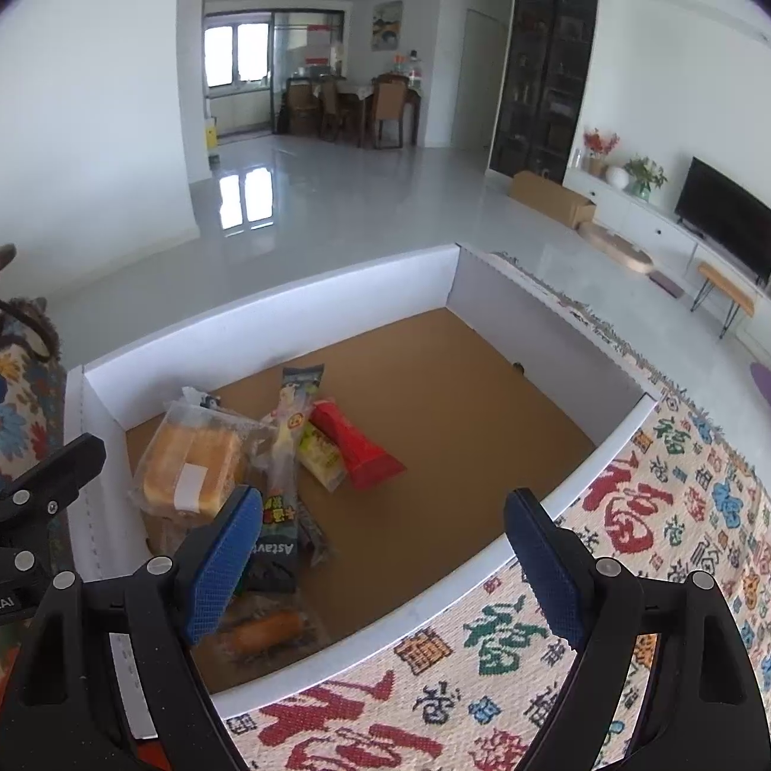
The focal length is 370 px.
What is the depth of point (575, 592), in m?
0.06
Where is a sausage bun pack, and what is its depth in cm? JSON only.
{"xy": [266, 632], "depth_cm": 22.0}
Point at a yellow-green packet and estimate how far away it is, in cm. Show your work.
Pixel: (319, 454)
Endpoints: (300, 437), (343, 480)
Apparent size = sqrt((343 - 300)^2 + (480 - 437)^2) = 61 px
Actual size ≈ 5.3 cm
Depth = focal length * actual size / apparent size = 370 * 5.3 / 61 = 32.1 cm
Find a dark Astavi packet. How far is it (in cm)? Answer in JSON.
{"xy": [278, 534], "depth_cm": 24.0}
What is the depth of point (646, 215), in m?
1.82
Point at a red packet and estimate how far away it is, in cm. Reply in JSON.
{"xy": [355, 445], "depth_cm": 29.1}
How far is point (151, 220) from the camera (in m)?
1.45
